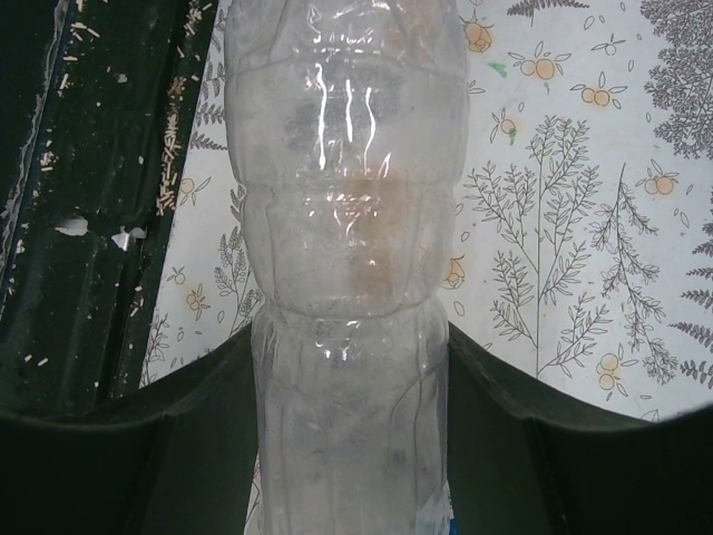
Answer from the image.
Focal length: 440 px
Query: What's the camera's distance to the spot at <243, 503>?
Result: Approx. 10.8 centimetres.
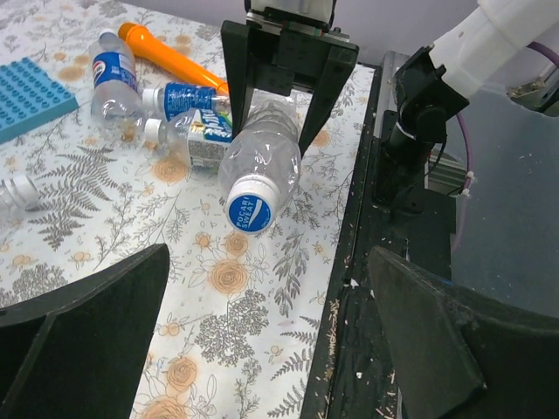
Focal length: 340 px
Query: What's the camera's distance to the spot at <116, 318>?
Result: Approx. 10.1 centimetres.
